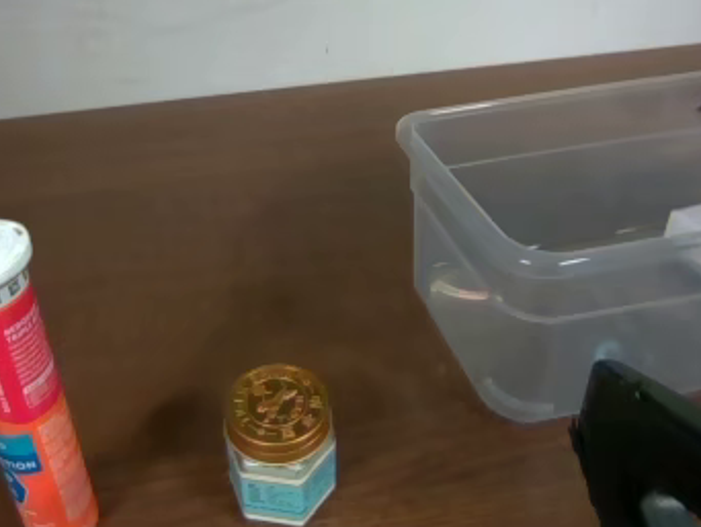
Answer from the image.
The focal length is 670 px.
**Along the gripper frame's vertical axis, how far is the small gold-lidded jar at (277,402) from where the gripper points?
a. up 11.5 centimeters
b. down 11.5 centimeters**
b. down 11.5 centimeters

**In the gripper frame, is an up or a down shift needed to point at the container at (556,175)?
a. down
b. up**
a. down

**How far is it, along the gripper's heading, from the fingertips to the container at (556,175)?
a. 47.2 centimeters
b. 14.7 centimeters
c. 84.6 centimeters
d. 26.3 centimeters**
d. 26.3 centimeters

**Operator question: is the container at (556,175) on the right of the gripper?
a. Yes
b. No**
a. Yes

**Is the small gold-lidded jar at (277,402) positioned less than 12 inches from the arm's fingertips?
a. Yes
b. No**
a. Yes

